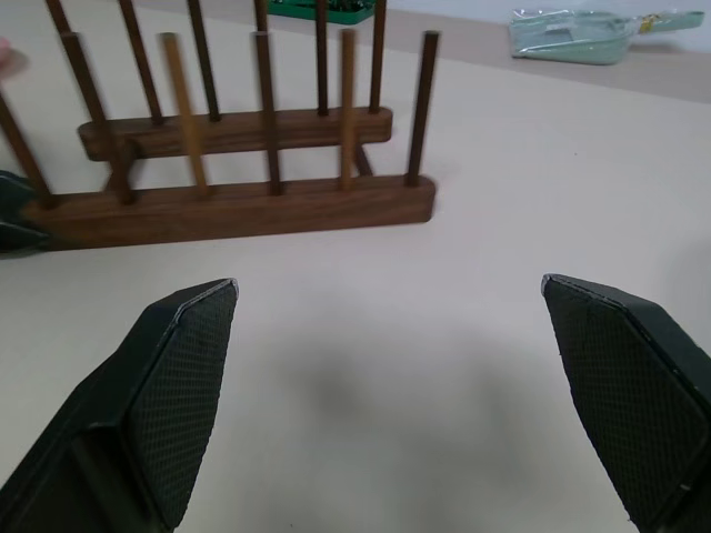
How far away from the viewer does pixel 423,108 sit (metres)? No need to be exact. 0.21 m
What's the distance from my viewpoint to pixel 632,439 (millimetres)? 70 mm
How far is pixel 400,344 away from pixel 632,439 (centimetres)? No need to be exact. 10 cm
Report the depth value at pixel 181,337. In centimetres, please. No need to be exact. 7 cm
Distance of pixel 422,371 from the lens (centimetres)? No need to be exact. 16 cm
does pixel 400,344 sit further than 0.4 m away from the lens No
